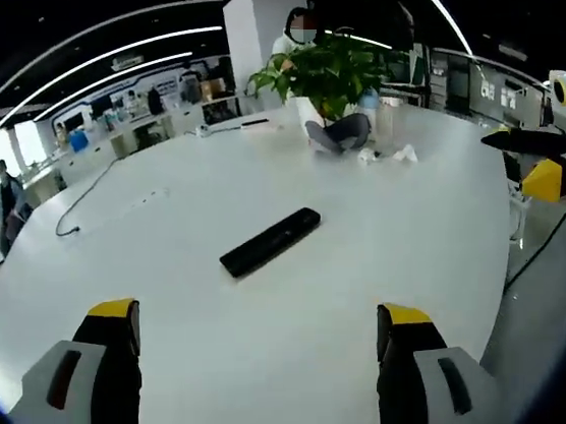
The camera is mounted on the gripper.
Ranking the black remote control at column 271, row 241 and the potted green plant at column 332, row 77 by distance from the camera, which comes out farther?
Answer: The potted green plant
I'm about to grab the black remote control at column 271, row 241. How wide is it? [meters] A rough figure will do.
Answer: 0.04 m
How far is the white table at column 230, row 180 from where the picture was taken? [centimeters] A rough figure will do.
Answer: 47 cm
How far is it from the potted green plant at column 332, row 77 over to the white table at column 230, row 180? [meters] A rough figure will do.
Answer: 0.36 m
